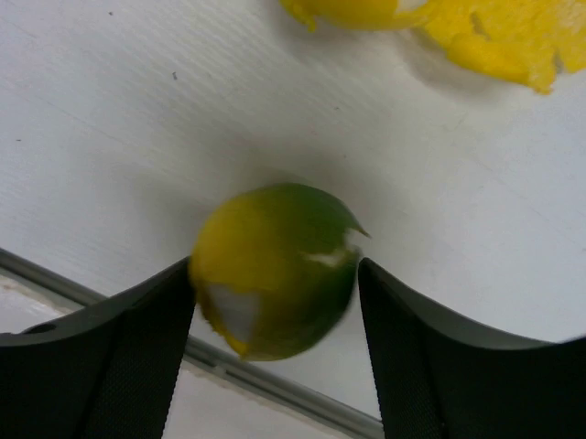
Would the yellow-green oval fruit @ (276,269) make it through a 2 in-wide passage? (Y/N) N
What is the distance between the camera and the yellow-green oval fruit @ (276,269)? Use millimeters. 109
